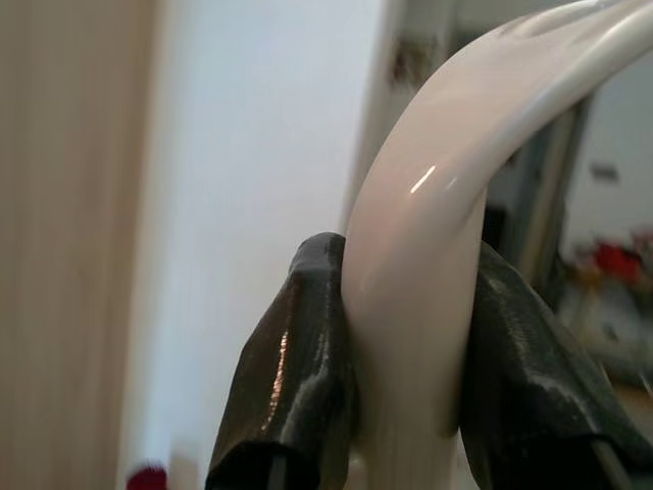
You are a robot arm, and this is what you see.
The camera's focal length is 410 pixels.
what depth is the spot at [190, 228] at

Approximately 81.0 centimeters

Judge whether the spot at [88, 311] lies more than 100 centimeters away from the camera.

No

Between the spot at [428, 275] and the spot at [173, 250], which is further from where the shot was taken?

The spot at [173, 250]

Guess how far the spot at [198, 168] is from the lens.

Approximately 79.2 centimeters

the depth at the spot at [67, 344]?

Approximately 76.7 centimeters

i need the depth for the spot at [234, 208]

Approximately 77.6 centimeters

